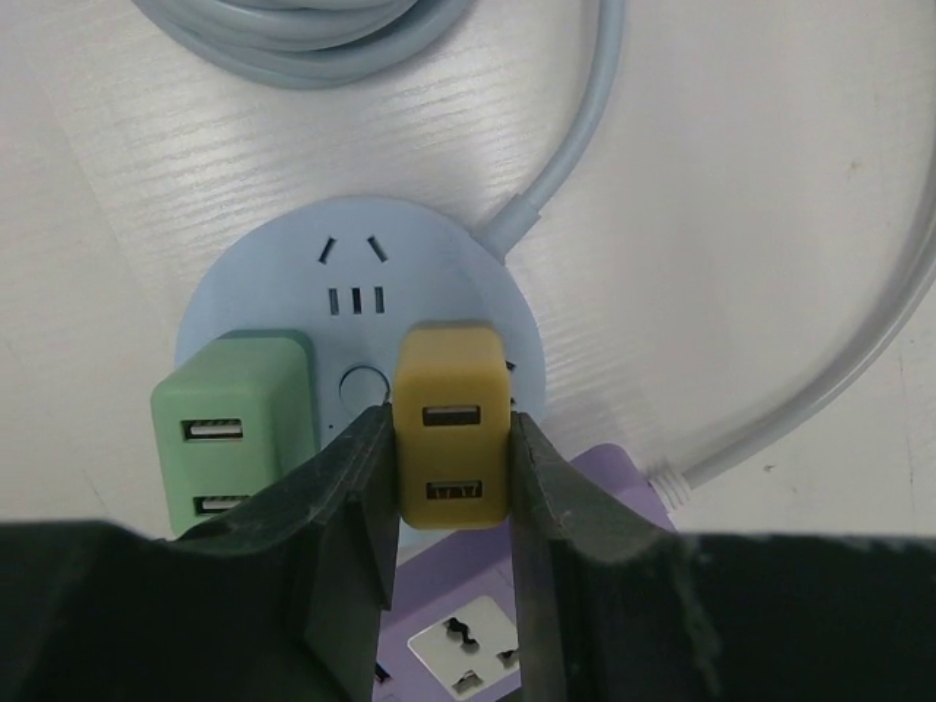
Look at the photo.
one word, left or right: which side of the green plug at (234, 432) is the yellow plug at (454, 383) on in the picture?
Right.
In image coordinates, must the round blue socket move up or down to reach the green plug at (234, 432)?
Down.
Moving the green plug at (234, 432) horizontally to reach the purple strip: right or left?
Right.
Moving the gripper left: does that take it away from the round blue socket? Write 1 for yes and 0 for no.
0
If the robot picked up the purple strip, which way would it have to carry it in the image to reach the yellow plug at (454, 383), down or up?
Up.
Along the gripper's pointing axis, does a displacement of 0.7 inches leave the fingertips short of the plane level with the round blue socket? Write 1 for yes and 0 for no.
1
